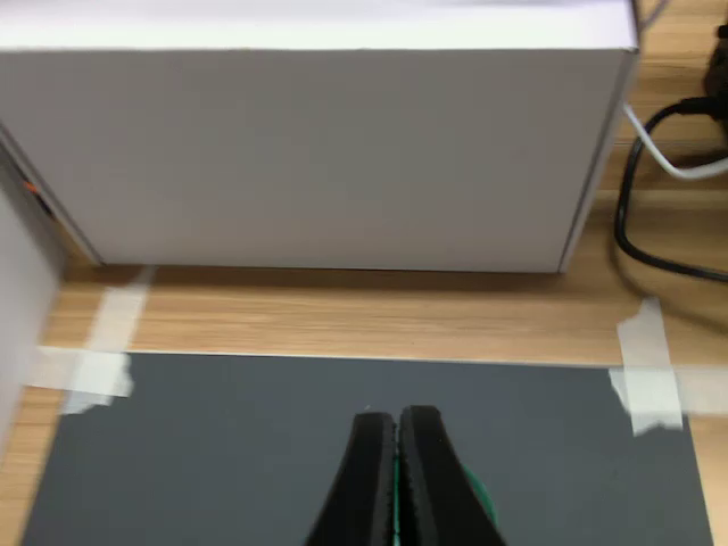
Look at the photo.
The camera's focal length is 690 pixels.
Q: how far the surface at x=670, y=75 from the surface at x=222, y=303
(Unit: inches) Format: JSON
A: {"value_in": 16.6}
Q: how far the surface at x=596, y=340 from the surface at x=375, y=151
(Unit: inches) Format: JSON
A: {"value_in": 7.7}
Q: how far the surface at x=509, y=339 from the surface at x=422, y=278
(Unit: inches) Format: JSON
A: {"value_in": 3.0}
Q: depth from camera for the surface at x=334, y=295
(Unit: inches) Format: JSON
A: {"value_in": 19.4}
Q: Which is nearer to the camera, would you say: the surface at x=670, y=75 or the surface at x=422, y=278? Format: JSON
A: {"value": "surface at x=422, y=278"}
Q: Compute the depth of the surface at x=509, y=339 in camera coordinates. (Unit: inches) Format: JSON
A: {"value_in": 18.2}
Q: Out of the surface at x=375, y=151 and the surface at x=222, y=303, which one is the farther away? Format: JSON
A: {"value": "surface at x=222, y=303"}
